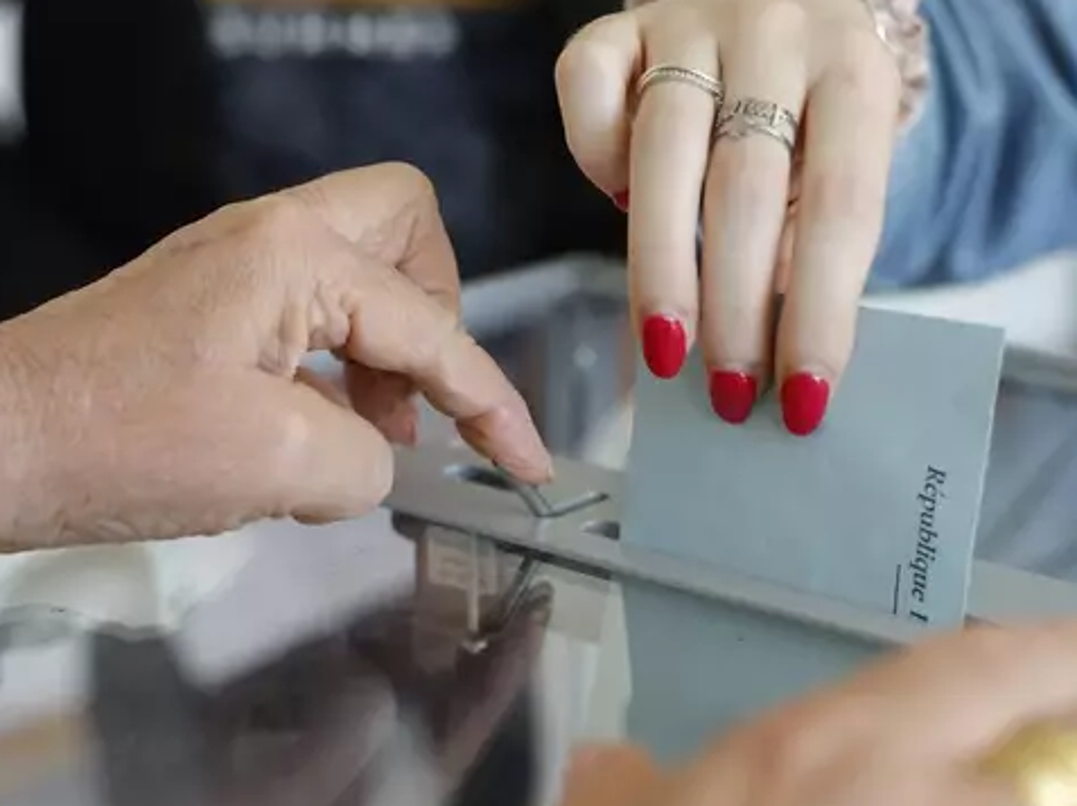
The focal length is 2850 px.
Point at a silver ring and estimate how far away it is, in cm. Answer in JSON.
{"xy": [757, 120], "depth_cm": 68.9}
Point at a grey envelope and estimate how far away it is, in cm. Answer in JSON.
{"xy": [834, 479], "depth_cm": 65.9}
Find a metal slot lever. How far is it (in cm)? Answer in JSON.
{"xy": [603, 556], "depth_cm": 69.4}
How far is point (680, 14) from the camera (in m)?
0.727
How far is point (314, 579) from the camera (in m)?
0.698
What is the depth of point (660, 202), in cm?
67.8
